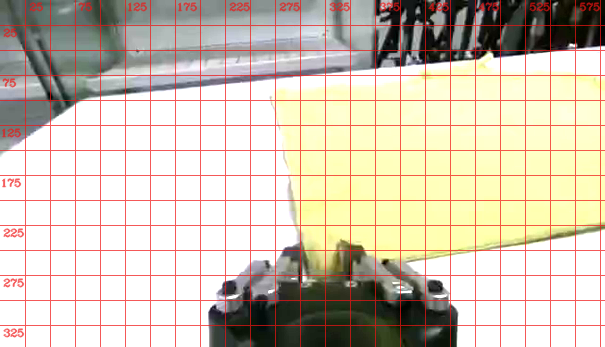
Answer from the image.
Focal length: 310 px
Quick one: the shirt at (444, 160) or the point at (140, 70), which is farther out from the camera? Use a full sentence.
From the camera's viewpoint, the farther of the point at (140, 70) and the shirt at (444, 160) is the point at (140, 70).
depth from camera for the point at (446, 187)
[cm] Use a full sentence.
Along the camera's viewing axis, the point at (446, 187) is 28.8cm out.
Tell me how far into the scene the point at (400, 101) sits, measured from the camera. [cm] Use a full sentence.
Seen from the camera, the point at (400, 101) lies at a depth of 48.5cm.
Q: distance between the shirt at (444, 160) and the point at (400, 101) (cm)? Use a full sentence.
The vector from the shirt at (444, 160) to the point at (400, 101) has a length of 18.7cm.
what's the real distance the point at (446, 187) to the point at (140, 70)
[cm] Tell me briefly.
Straight-line distance, the point at (446, 187) to the point at (140, 70): 109.7cm.
